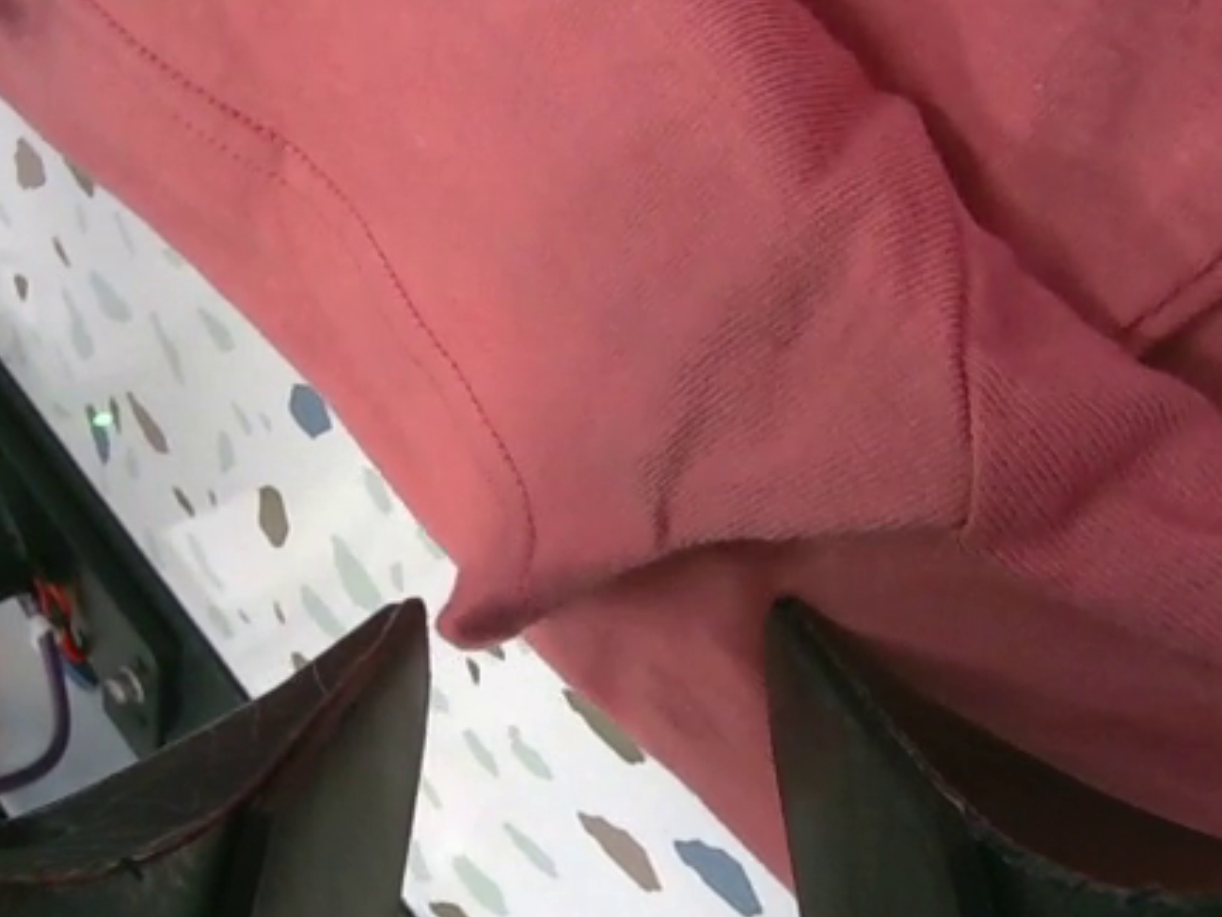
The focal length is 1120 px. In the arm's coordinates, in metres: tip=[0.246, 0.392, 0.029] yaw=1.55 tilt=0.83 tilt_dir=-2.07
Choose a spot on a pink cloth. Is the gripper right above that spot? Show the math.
Pink cloth: at (927, 218)
Where the gripper would land: (649, 597)
Offset right in the image ~ 0.037 m
Offset up in the image ~ 0.063 m
Image right, in the arm's axes = (cos(yaw), sin(yaw)) = (cos(1.55), sin(1.55)) = (0.021, 1.000)
Image up, in the arm's axes = (-sin(yaw), cos(yaw)) = (-1.000, 0.021)
Move = offset right * image right + offset up * image up = 0.037 * (0.021, 1.000) + 0.063 * (-1.000, 0.021) = (-0.062, 0.038) m
Goal = tip + move = (0.246, 0.392) + (-0.062, 0.038) = (0.184, 0.430) m
Distance to move = sqrt((-0.062)**2 + 0.038**2) = 0.073 m
Lined up (within 0.02 m)? 0.073 >= 0.02, so no
